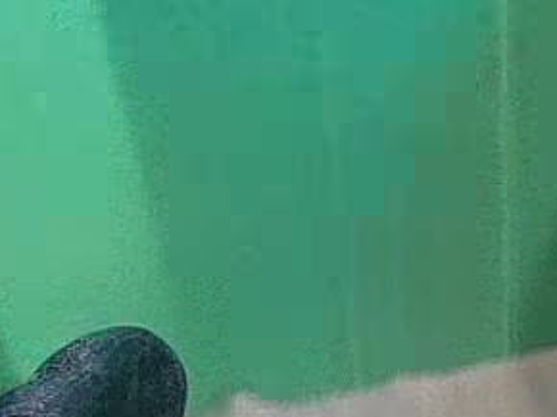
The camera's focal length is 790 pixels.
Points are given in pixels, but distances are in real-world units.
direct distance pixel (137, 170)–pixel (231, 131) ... 5 centimeters
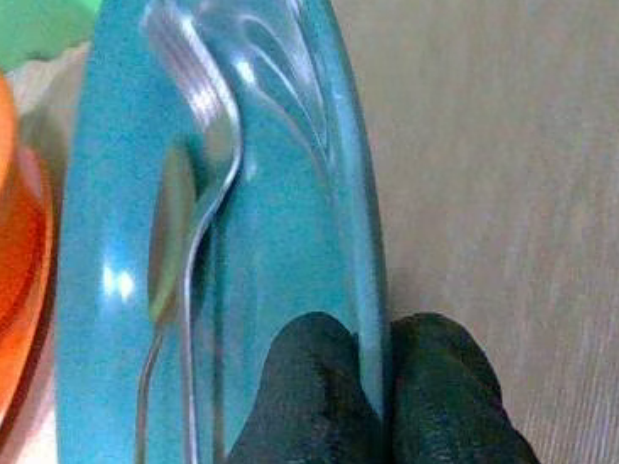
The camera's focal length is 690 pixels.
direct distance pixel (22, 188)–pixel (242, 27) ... 21 centimeters
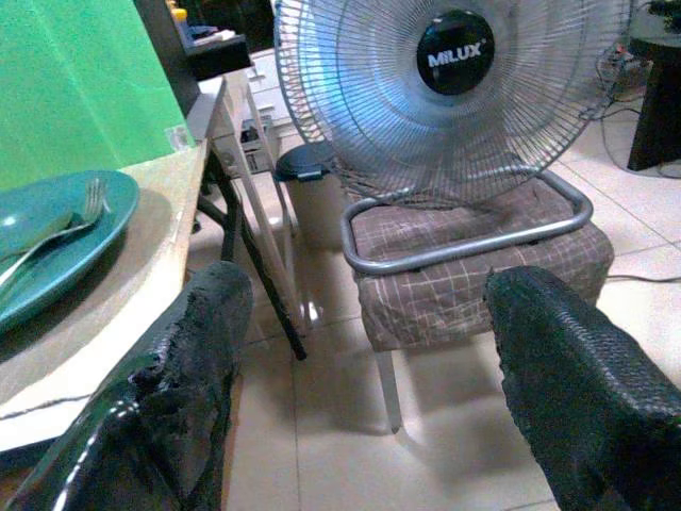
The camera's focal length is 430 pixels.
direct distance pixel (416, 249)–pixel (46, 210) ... 48 centimeters
